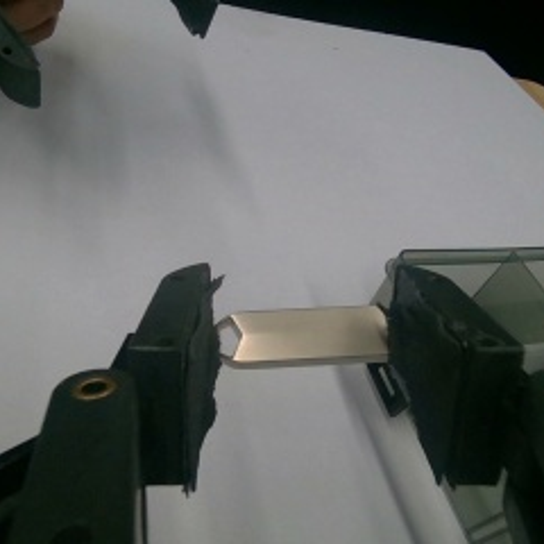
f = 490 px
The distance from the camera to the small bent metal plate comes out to 90 millimeters.
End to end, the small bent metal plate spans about 27 millimeters.
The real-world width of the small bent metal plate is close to 10 millimeters.
